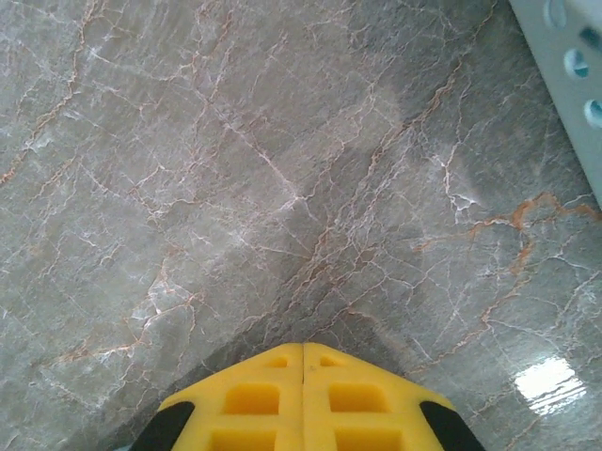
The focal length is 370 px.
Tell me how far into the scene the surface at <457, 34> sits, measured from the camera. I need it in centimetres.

12.4 cm

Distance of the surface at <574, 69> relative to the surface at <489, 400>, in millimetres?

116 mm

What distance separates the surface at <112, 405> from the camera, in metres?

0.159 m

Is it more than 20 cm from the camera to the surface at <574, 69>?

No

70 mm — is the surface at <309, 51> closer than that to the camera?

No

